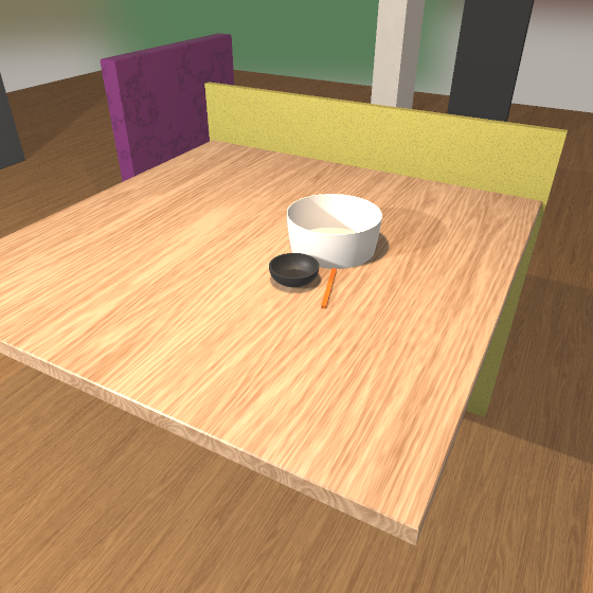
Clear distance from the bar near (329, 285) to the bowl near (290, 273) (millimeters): 22
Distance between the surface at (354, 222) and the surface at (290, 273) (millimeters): 216
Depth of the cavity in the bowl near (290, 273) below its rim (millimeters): 25
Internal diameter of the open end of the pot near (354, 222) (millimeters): 174
